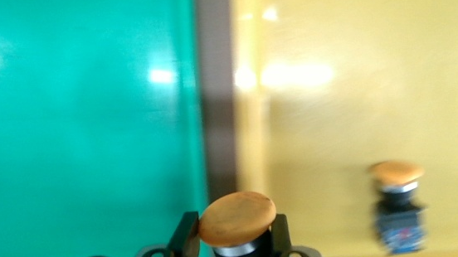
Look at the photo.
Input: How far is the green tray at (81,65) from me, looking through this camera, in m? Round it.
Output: ~0.29 m
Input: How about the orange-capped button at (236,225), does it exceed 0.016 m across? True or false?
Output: True
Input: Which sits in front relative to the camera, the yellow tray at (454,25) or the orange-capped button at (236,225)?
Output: The orange-capped button
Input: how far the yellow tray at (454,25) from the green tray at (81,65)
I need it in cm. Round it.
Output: ~34 cm
